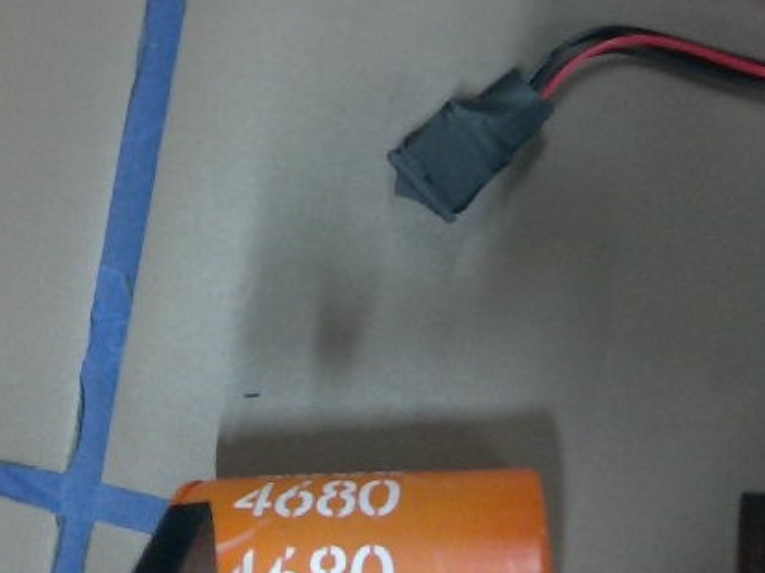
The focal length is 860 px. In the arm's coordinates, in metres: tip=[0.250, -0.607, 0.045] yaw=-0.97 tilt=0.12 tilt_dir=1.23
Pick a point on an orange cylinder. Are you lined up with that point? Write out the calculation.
Orange cylinder: at (363, 559)
Spot straight below the gripper: (469, 484)
Gap right in the image ≈ -0.022 m
Gap up in the image ≈ -0.012 m
Image right, in the arm's axes = (cos(yaw), sin(yaw)) = (cos(-0.97), sin(-0.97)) = (0.565, -0.825)
Image up, in the arm's axes = (-sin(yaw), cos(yaw)) = (0.825, 0.565)
Move = gap right × image right + gap up × image up = -0.022 × (0.565, -0.825) + (-0.012) × (0.825, 0.565) = (-0.022, 0.011) m
New position = tip + move = (0.250, -0.607) + (-0.022, 0.011) = (0.228, -0.596) m
Distance to move = √((-0.022)² + 0.011²) = 0.025 m
Lined up (within 0.02 m)? 0.025 ≥ 0.02, so no
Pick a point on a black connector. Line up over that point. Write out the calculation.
Black connector: at (453, 156)
Spot straight below the gripper: (469, 484)
Gap right in the image ≈ -0.001 m
Gap up in the image ≈ 0.069 m
Image right, in the arm's axes = (cos(yaw), sin(yaw)) = (cos(-0.97), sin(-0.97)) = (0.565, -0.825)
Image up, in the arm's axes = (-sin(yaw), cos(yaw)) = (0.825, 0.565)
Move = gap right × image right + gap up × image up = -0.001 × (0.565, -0.825) + 0.069 × (0.825, 0.565) = (0.056, 0.040) m
New position = tip + move = (0.250, -0.607) + (0.056, 0.040) = (0.306, -0.567) m
Distance to move = √(0.056² + 0.040²) = 0.069 m
Lined up before moving (within 0.02 m)? 0.069 ≥ 0.02, so no
